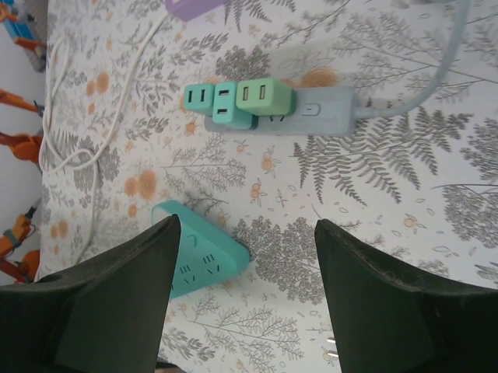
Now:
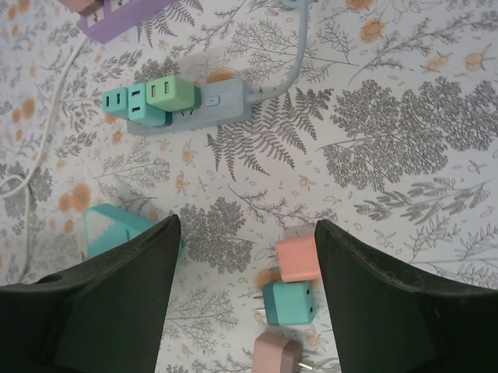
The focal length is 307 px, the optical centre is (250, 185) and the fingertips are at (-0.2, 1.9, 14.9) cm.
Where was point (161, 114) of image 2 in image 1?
[248, 118]
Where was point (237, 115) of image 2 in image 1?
[340, 132]
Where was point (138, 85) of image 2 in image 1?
[227, 82]
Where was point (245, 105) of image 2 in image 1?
[351, 121]
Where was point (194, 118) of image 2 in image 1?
[284, 126]
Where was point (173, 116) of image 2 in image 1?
[260, 119]
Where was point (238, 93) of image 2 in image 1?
[345, 106]
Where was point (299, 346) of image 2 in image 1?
out of view
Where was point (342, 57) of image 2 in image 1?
[494, 74]
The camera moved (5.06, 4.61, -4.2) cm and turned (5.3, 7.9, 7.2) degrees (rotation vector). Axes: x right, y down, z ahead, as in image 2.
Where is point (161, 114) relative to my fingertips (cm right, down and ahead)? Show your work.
Match in image 1: (248, 118)
Lens distortion: small
With the camera's turn undone = (248, 118) rotated by (-5.3, -7.9, -7.2) degrees = (199, 150)
Disparity in x = 199 - 161 = 38 px
Pixels from centre = 199 - 250 = -51 px
Depth = (focal length × move right - pixels from centre × move ahead) / disparity = (307 × 5.06 - (-51) × (-4.2)) / 38 = (1553.42 - 214.2) / 38 = 1339.22 / 38 = 35.2 cm
Right of the camera = (x - centre x) × depth / focal length = (161 - 250) × 35.2 / 307 = -10.2 cm
Down from the camera = (y - centre y) × depth / focal length = (114 - 185) × 35.2 / 307 = -8.1 cm
From the fingertips = (right, down, depth) - fingertips = (-10.2, -8.1, 35.2) - (-0.2, 1.9, 14.9) = (-10.0, -10.0, 20.3) cm
Would closing now pinch that exact spot? no
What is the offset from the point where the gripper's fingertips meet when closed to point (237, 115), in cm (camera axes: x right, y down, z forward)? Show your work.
Match in image 1: (340, 132)
Lens distortion: small
With the camera's turn undone = (340, 132) rotated by (-5.3, -7.9, -7.2) degrees = (290, 154)
Disparity in x = 290 - 237 = 53 px
Pixels from centre = 290 - 250 = 40 px
Depth = (focal length × move right - pixels from centre × move ahead) / disparity = (307 × 5.06 - 40 × (-4.2)) / 53 = (1553.42 - (-168)) / 53 = 1721.42 / 53 = 32.5 cm
Right of the camera = (x - centre x) × depth / focal length = (237 - 250) × 32.5 / 307 = -1.4 cm
Down from the camera = (y - centre y) × depth / focal length = (115 - 185) × 32.5 / 307 = -7.4 cm
From the fingertips = (right, down, depth) - fingertips = (-1.4, -7.4, 32.5) - (-0.2, 1.9, 14.9) = (-1.2, -9.3, 17.6) cm
Would closing now pinch that exact spot? no
